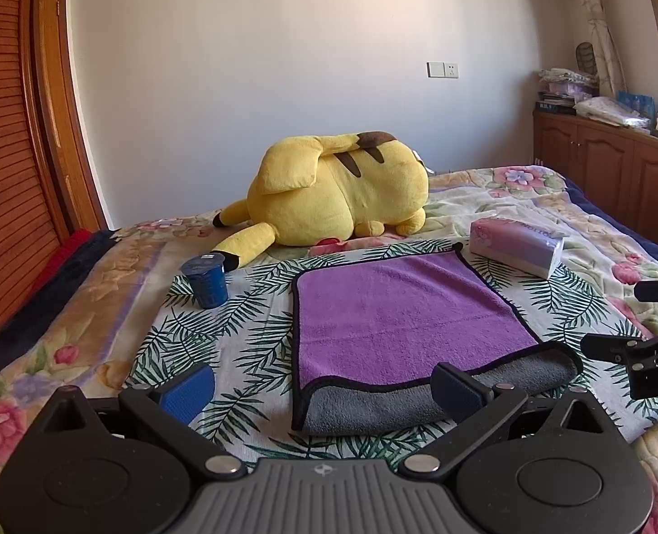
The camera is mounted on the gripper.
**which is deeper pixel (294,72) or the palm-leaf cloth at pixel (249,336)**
pixel (294,72)

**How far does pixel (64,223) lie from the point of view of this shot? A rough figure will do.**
671 mm

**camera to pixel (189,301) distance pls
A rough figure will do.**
500 mm

